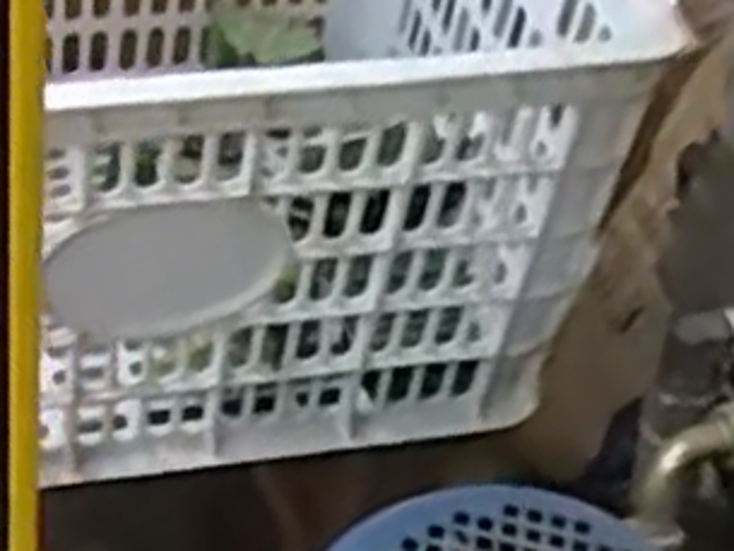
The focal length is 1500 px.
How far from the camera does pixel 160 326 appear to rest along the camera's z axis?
0.75m

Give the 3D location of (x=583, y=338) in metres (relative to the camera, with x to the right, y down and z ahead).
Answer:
(0.148, 0.042, 1.071)

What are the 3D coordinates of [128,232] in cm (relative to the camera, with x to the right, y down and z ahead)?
(-11.0, -2.0, 69.0)

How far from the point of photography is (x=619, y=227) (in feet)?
3.43

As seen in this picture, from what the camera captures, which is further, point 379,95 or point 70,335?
point 70,335

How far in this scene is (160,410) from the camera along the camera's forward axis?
32.36 inches

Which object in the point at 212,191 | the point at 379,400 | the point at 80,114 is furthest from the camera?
the point at 379,400

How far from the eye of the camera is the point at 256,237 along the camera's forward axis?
2.360ft

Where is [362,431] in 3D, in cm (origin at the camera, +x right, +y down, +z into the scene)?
(-0.4, 8.8, 86.1)

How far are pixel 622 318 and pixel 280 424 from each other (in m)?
0.31

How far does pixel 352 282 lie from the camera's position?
769 millimetres

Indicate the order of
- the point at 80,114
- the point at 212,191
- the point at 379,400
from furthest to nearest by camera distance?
the point at 379,400, the point at 212,191, the point at 80,114

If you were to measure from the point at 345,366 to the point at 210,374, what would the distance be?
7.4cm

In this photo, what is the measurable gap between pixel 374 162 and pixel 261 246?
72mm

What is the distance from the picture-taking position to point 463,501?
669 mm

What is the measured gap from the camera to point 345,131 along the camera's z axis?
675mm

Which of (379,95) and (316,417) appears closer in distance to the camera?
(379,95)

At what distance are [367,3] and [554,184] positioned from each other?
1.024 feet

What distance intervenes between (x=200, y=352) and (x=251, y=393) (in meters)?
0.07

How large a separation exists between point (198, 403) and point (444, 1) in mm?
309

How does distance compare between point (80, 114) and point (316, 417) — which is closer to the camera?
point (80, 114)

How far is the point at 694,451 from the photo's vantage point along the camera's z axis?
73.1 cm

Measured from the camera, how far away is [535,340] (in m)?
0.85
